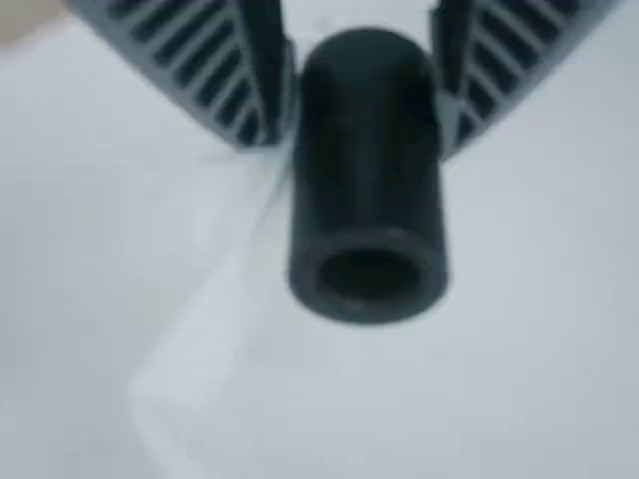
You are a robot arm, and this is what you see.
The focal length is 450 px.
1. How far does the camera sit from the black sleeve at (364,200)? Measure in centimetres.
About 7.8 cm
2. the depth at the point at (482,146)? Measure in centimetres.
About 20.7 cm
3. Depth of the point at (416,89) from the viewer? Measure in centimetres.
About 9.0 cm
